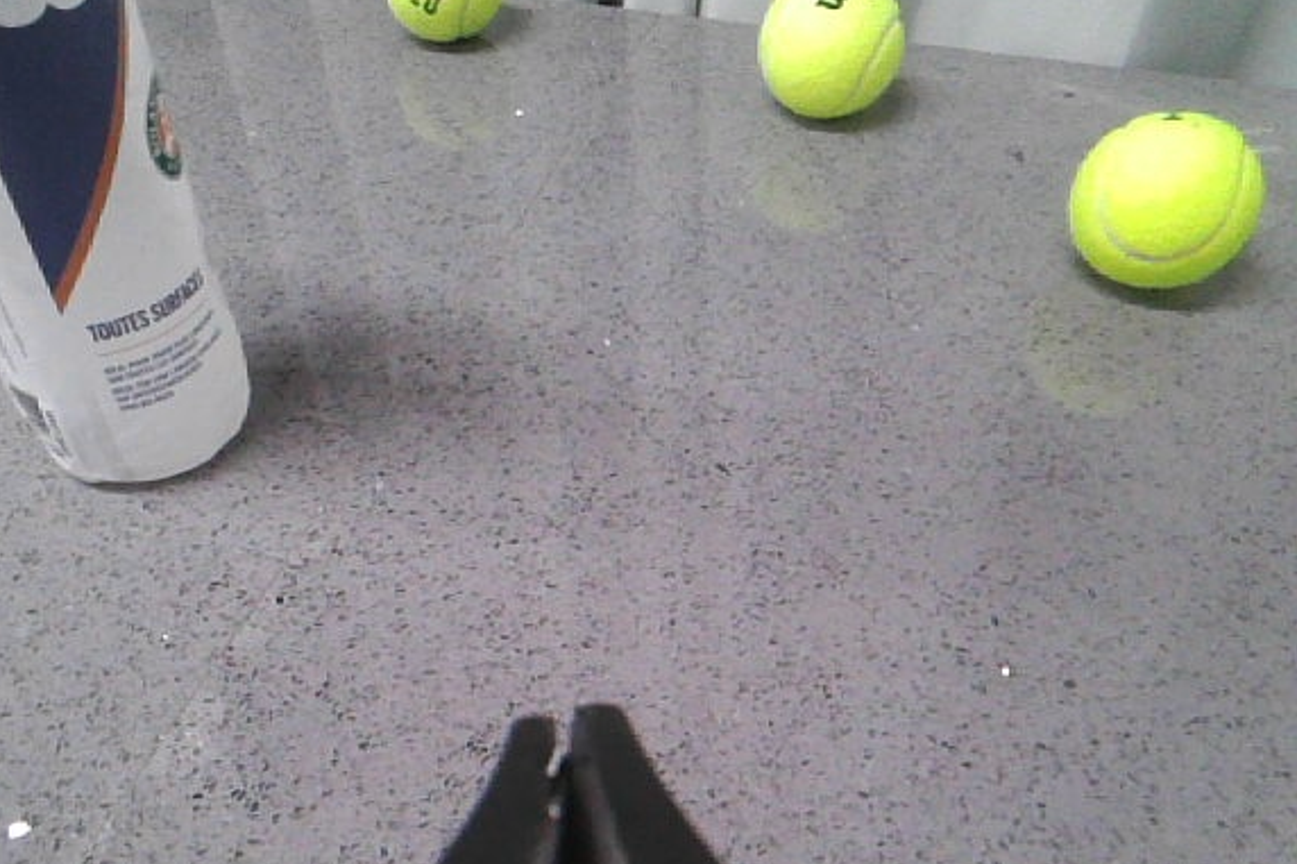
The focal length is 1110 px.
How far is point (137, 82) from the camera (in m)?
0.298
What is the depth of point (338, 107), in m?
0.568
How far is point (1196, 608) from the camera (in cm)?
33.6
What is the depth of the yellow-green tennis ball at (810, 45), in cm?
50.5
